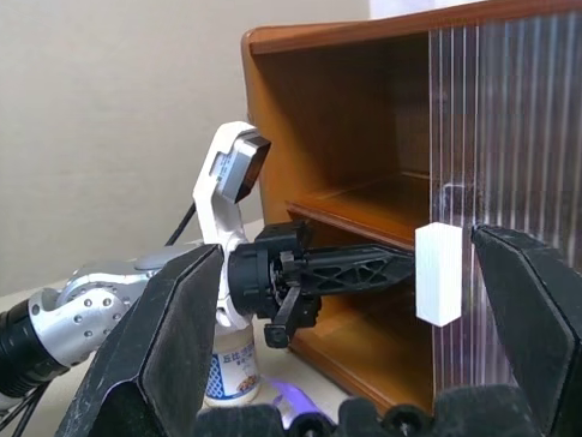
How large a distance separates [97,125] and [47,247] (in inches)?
8.28

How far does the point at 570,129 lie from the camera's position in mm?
230

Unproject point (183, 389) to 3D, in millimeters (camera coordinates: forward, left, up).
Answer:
(81, 18, -29)

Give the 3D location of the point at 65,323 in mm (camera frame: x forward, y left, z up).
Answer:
(287, 137, -64)

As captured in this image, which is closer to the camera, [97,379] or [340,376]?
[97,379]

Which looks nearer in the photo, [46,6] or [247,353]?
[247,353]

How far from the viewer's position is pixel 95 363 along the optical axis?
0.072m

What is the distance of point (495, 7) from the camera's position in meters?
0.228

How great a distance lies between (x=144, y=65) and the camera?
2.487 feet

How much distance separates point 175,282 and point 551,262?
0.068 m

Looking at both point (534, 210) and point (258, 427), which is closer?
point (258, 427)

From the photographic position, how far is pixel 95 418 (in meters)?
0.064

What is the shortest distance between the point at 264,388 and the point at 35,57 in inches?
22.92

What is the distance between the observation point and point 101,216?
2.555 feet

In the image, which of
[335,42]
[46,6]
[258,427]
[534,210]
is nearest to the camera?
[258,427]

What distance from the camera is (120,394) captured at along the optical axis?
0.222ft

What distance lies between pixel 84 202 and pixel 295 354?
18.50 inches

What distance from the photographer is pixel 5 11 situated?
0.647m

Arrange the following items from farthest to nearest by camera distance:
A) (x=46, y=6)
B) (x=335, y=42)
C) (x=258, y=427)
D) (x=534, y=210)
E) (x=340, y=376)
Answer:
1. (x=46, y=6)
2. (x=340, y=376)
3. (x=335, y=42)
4. (x=534, y=210)
5. (x=258, y=427)

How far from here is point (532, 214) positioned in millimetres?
251

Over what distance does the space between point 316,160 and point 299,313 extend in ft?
0.685

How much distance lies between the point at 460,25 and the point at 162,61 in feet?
2.034

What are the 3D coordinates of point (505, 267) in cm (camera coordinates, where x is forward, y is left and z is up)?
(9.2, -4.2, -0.9)
